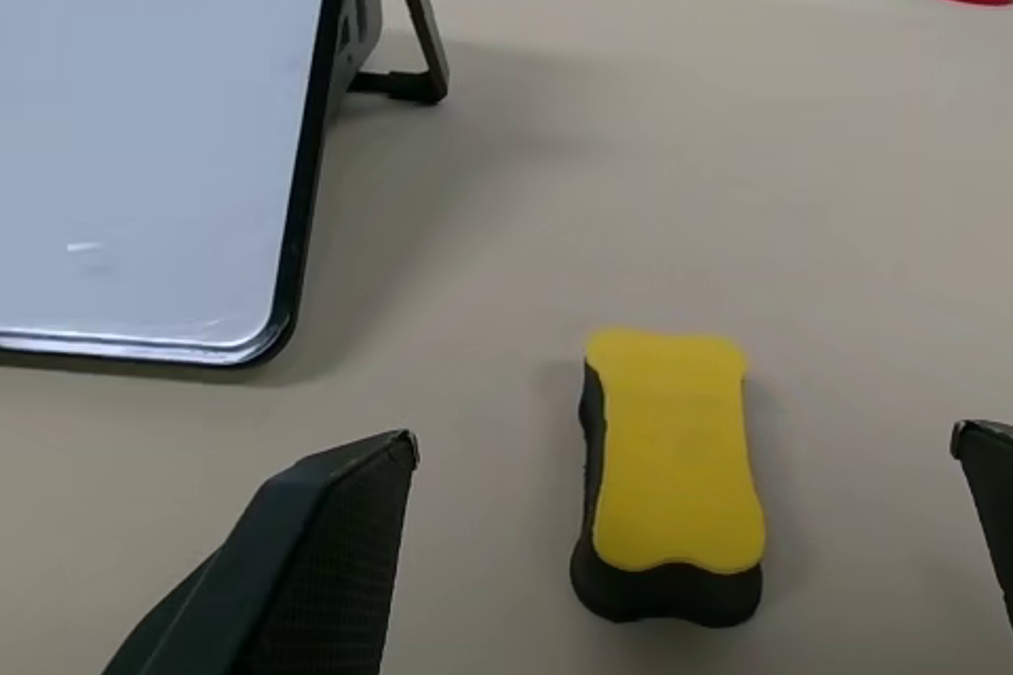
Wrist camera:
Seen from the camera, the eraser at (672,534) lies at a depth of 0.15 metres.
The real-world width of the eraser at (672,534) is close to 0.03 metres.
